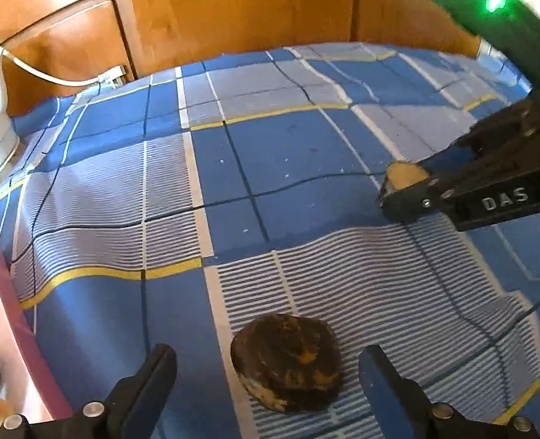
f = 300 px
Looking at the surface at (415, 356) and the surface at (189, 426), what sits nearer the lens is the surface at (189, 426).
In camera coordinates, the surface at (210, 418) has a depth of 11 centimetres.
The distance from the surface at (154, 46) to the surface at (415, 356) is 51 centimetres.
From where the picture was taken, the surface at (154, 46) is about 40 centimetres away.
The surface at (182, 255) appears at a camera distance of 18 centimetres.
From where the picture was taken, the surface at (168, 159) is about 25 centimetres away.
